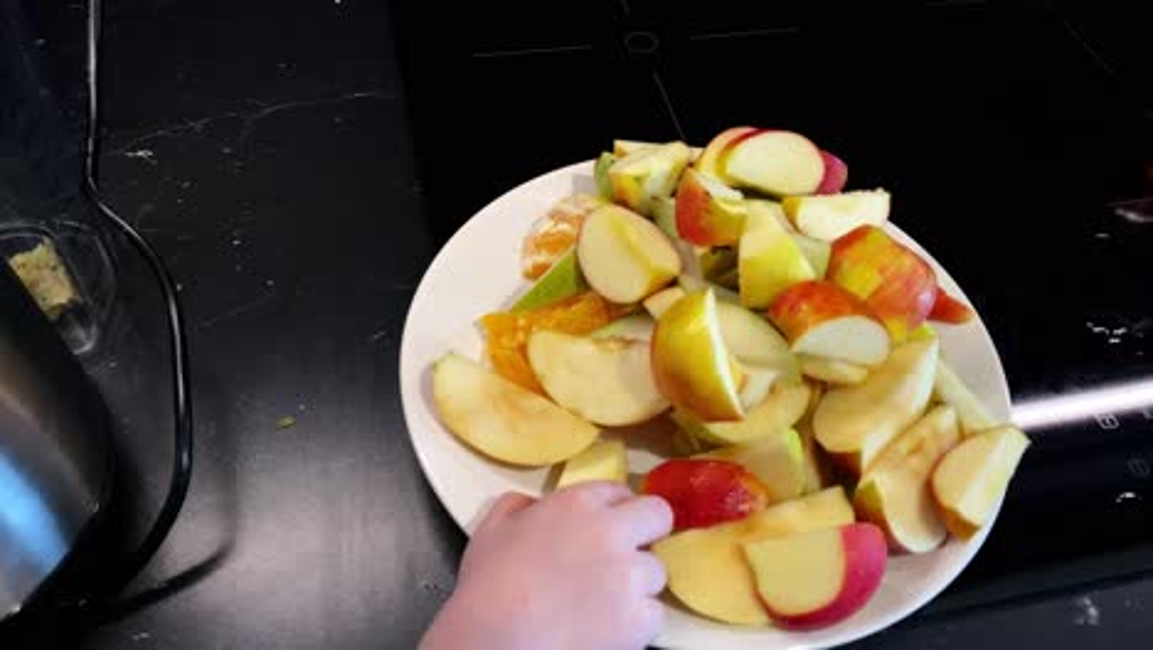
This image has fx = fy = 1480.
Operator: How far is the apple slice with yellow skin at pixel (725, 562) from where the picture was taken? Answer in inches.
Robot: 23.4in
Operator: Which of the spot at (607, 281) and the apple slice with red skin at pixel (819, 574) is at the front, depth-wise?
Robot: the apple slice with red skin at pixel (819, 574)
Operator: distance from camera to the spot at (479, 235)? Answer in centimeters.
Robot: 72.0cm
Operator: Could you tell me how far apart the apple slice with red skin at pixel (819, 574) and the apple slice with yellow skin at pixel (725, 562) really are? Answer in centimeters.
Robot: 3.8cm
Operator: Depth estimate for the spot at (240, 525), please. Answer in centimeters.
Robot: 66.6cm
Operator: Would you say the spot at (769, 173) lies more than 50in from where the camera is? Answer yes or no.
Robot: no
